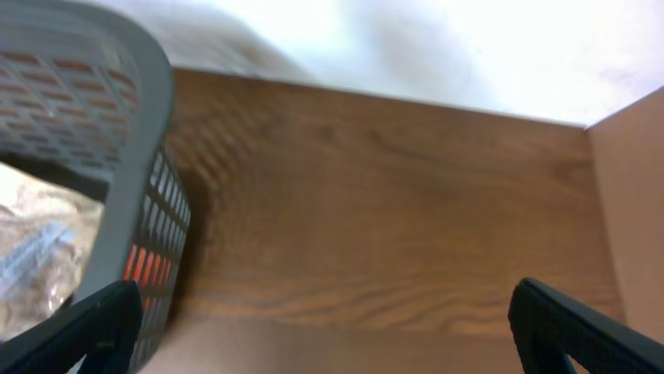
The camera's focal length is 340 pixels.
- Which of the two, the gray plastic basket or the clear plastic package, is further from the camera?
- the clear plastic package
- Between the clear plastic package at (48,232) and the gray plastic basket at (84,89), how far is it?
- roughly 188 mm
